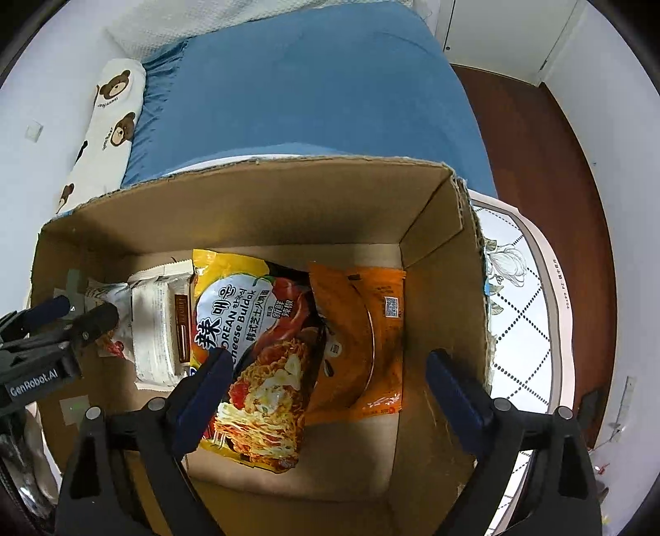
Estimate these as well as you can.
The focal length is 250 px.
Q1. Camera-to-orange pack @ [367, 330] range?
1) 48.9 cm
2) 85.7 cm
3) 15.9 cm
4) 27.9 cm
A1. 3

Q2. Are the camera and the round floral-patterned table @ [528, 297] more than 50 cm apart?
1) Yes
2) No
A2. 2

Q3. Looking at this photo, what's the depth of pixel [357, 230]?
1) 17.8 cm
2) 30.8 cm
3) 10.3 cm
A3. 1

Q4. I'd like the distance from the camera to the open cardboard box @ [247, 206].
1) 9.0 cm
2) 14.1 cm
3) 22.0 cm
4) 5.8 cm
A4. 2

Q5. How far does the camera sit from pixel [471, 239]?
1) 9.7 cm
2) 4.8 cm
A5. 1

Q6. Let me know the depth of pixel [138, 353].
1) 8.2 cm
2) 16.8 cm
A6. 2

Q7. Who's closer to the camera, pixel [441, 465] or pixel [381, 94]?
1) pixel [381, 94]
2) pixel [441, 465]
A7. 2

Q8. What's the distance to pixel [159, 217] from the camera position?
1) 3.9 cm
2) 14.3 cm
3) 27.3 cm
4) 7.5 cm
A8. 2

